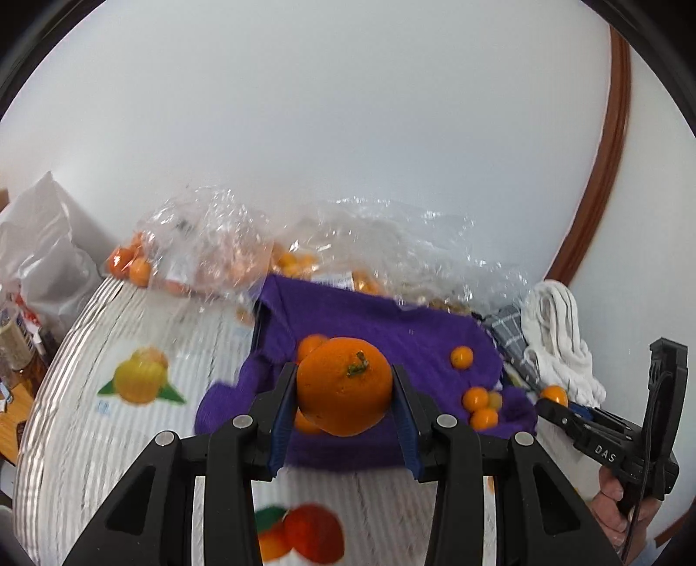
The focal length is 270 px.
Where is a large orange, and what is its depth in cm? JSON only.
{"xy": [344, 385], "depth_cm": 9.5}
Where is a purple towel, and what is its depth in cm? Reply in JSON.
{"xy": [392, 331], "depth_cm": 35.9}
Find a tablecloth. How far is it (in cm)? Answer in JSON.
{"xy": [127, 346], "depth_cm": 19.7}
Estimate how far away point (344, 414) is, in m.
0.095
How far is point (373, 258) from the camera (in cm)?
38.3
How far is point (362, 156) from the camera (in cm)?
35.7
